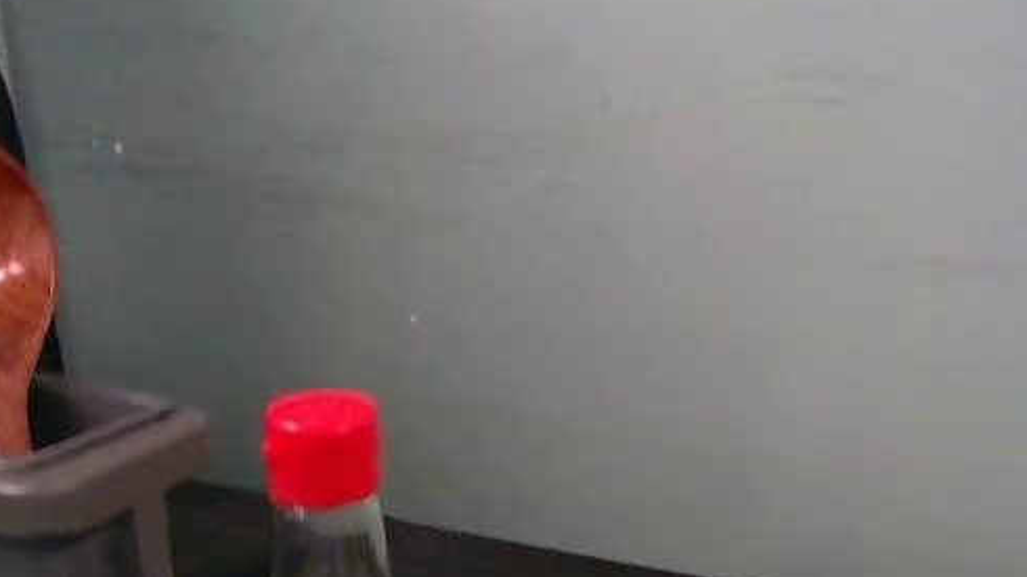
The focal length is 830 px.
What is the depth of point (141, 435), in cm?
21.2
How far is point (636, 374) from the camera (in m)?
0.771
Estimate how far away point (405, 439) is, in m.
0.851
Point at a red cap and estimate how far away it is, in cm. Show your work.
Position in the image: (323, 433)
Opposite edges: (322, 391), (322, 508)
Size in the image = 508 - 391 = 117 px
Physical size ≈ 3.1 cm
Depth = focal length · physical size / size in the image = 830 · 3.1 / 117 = 22.0 cm
